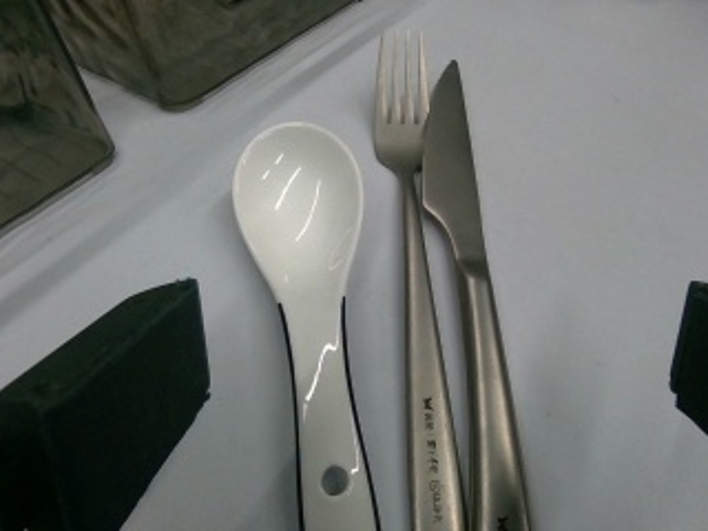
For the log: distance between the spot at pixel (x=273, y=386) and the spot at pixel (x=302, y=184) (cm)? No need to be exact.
7 cm
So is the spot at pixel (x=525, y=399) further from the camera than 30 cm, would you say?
no
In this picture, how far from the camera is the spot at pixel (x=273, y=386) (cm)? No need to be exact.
13 cm
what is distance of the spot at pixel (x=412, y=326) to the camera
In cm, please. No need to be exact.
14 cm
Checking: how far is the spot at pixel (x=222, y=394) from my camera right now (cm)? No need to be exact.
13 cm
